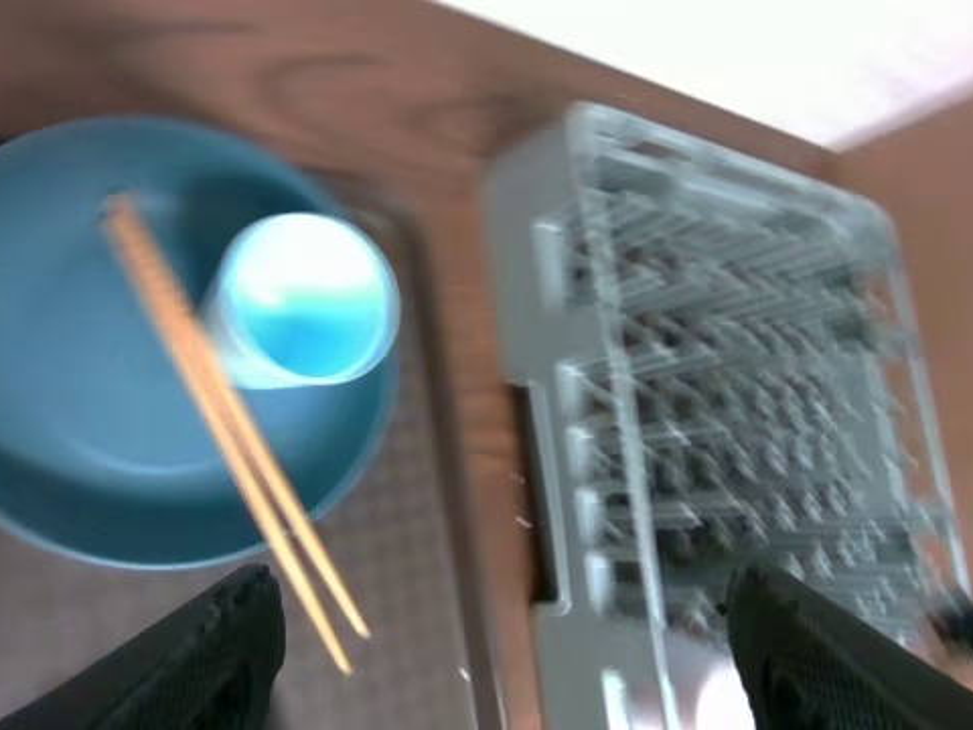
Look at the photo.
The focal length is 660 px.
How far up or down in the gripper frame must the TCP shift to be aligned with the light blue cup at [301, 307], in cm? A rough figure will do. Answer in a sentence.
The TCP, moving up or down in the tool frame to center on the light blue cup at [301, 307], needs to go 5 cm down.
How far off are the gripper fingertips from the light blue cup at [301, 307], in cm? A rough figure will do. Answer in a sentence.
The light blue cup at [301, 307] is located 27 cm from the end effector's fingertips.
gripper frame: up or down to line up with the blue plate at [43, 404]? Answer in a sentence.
For pointing at the blue plate at [43, 404], the required vertical shift in gripper coordinates is down.
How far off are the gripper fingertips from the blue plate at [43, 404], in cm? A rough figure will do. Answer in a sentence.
The blue plate at [43, 404] is located 28 cm from the end effector's fingertips.
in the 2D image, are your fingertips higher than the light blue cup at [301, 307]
No.
